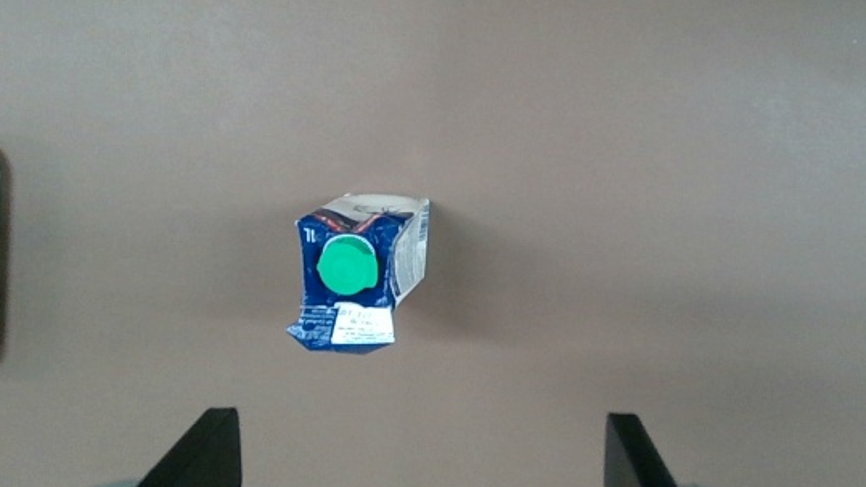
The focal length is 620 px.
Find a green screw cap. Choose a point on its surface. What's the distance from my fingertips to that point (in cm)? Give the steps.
Where the fingertips would meet: pixel (429, 428), depth: about 16.4 cm
Green screw cap: pixel (349, 270), depth: about 34.6 cm
Forward = object depth - fingertip depth = 34.6 - 16.4 = 18.2 cm
Right of the fingertips: about -5.6 cm
Down from the fingertips: about -2.1 cm
Distance = sqrt(forward^2 + right^2 + down^2) = sqrt(18.2^2 + (-5.6)^2 + (-2.1)^2) = 19.2 cm
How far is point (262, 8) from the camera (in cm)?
52.8
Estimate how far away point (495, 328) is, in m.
0.551
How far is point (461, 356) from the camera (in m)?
0.554
